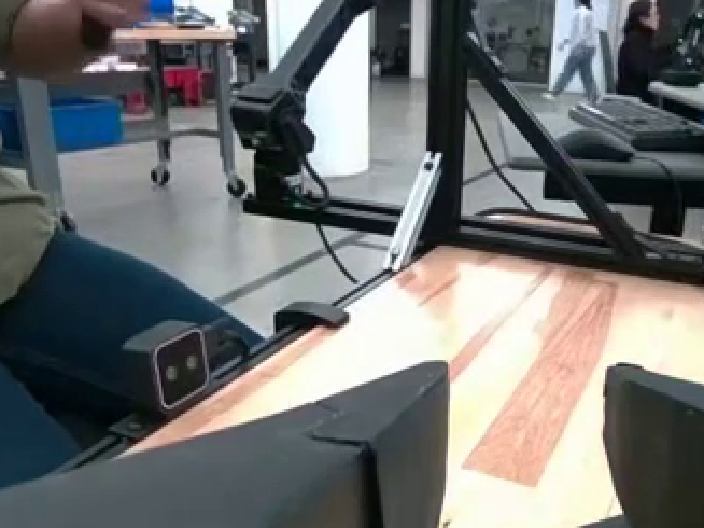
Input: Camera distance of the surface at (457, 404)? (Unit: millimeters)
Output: 476 mm or so.
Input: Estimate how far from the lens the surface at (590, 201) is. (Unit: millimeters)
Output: Maybe 732 mm.
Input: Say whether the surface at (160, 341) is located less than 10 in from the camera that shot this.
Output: No.
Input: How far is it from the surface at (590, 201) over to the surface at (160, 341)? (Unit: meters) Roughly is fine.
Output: Roughly 0.48 m in a straight line.
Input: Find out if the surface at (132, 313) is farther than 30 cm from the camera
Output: Yes.
